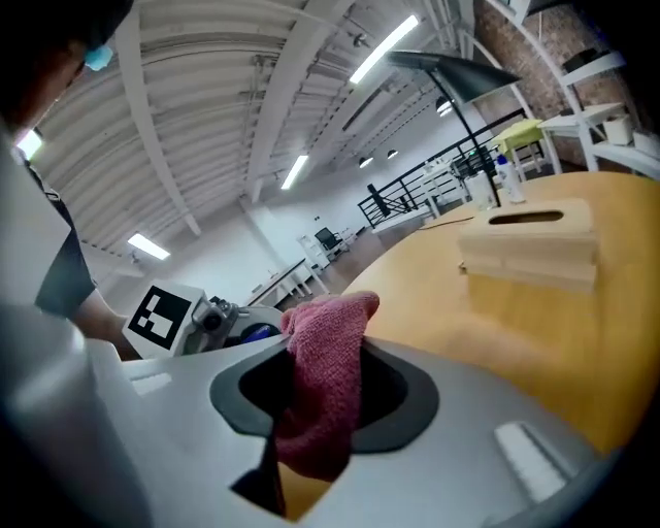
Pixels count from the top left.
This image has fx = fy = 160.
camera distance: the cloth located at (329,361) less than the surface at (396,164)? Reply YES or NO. YES.
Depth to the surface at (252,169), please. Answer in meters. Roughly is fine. Roughly 2.59 m.
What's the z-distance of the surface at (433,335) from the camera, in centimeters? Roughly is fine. Roughly 21 cm.
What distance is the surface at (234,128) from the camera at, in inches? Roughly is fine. Roughly 62 in.
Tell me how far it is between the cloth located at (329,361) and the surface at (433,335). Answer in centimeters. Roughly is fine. Roughly 23 cm.
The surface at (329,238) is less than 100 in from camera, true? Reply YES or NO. NO.
